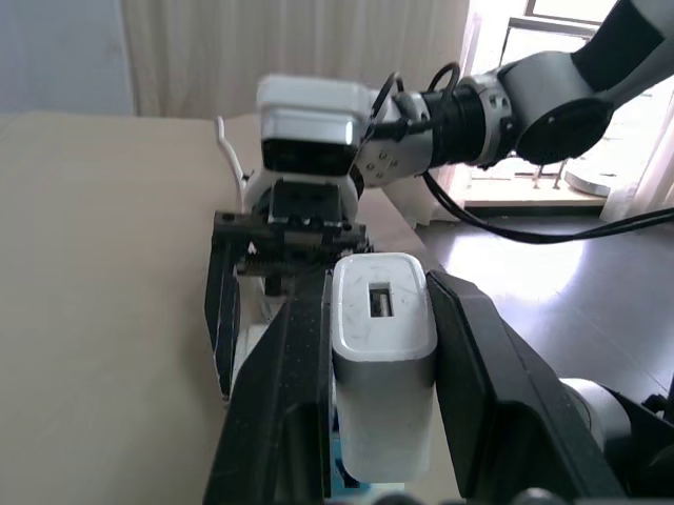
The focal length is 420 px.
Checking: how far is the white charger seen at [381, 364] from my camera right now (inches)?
From the viewpoint of this photo, the white charger seen at [381, 364] is 3.2 inches away.
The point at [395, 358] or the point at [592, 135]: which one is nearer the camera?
Between the point at [592, 135] and the point at [395, 358], the nearer to the camera turns out to be the point at [395, 358].
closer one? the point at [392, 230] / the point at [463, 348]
Of the point at [392, 230] and the point at [463, 348], nearest the camera position is the point at [463, 348].
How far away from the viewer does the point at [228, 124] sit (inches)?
The distance between the lens and the point at [228, 124] is 22.8 inches.
